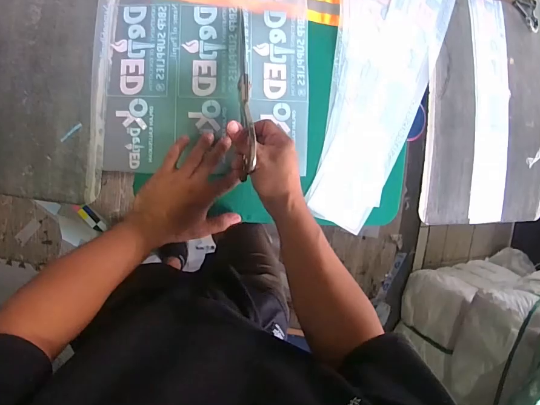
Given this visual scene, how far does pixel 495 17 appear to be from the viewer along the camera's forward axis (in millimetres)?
585

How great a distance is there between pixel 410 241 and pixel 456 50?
1.14 meters

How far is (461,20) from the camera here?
1.867 ft

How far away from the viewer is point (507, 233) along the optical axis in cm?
202.1

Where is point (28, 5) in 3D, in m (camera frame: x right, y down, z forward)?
(-0.330, -0.271, 0.386)

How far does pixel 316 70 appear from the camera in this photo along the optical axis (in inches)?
20.13

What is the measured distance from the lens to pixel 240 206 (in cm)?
52.7

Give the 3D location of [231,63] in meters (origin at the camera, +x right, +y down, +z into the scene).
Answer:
(-0.049, -0.186, 0.476)

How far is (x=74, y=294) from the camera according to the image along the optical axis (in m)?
0.33

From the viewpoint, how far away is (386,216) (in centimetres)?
59.2

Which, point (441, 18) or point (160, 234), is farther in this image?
point (441, 18)

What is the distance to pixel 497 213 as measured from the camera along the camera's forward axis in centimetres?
65.7

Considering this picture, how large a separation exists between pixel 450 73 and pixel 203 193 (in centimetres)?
47.1

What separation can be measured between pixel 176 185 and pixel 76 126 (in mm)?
160

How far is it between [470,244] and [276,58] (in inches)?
72.00

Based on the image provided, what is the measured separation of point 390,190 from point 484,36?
1.203 ft

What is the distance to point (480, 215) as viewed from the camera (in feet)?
2.12

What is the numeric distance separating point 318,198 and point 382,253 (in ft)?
3.67

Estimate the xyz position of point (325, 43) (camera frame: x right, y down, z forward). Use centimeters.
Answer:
(8.9, -22.6, 50.7)
